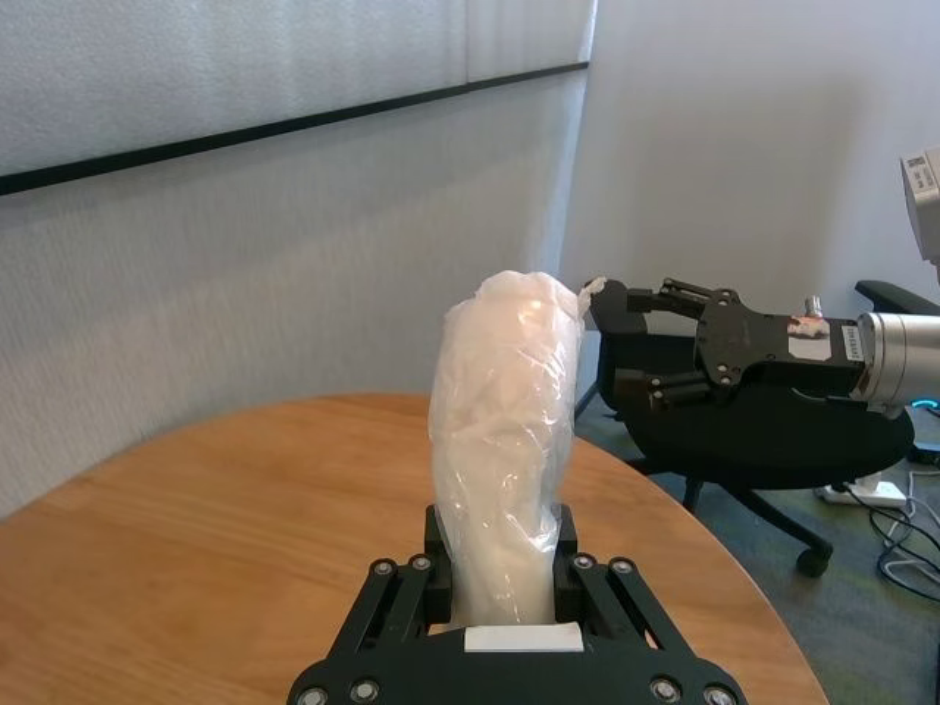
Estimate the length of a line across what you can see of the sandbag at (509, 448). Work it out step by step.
Physical size ≈ 3.9 cm
Opposite edges: (430, 441), (569, 455)
Apparent size = √((569 - 430)² + (455 - 441)²) = 140 px
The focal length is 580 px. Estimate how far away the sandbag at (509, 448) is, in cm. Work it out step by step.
Distance from the camera = focal length · physical size / apparent size = 580 · 3.9 / 140 = 16.2 cm
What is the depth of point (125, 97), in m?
0.42
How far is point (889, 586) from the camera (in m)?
1.27
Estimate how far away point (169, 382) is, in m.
0.54
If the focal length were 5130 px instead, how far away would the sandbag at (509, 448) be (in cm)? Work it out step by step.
Distance from the camera = focal length · physical size / apparent size = 5130 · 3.9 / 140 = 142.9 cm
